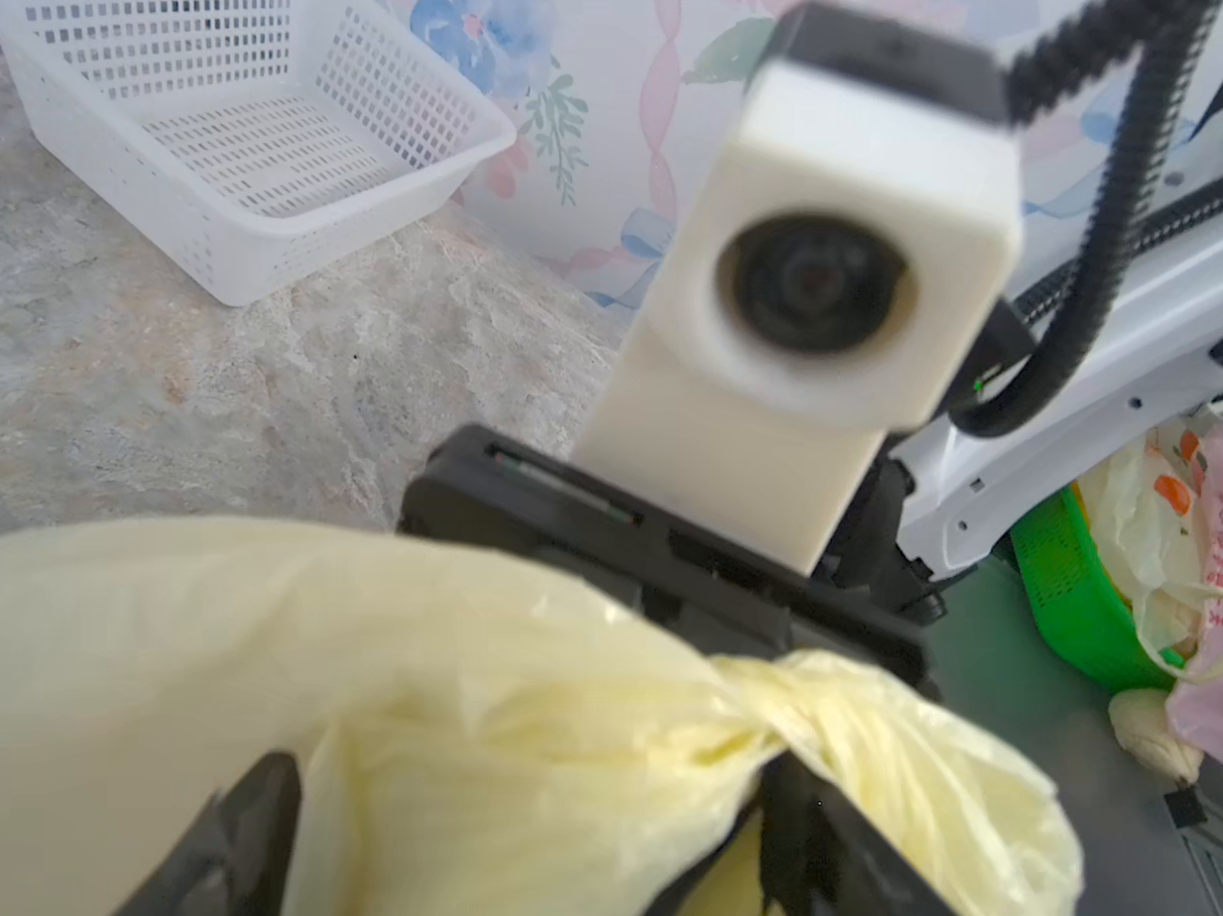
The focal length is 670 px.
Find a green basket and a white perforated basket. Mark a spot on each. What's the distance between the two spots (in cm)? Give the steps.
Green basket: pixel (1083, 621), depth ≈ 67.7 cm
White perforated basket: pixel (224, 87), depth ≈ 60.1 cm
Offset across the image ≈ 96.4 cm
Depth offset = 67.7 − 60.1 = 7.6 cm
Total distance = √(offset across the image² + depth offset²) = √(96.4² + 7.6²) = 96.7 cm
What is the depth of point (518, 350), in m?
0.595
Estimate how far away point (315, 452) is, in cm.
43.2
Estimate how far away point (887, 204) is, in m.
0.065
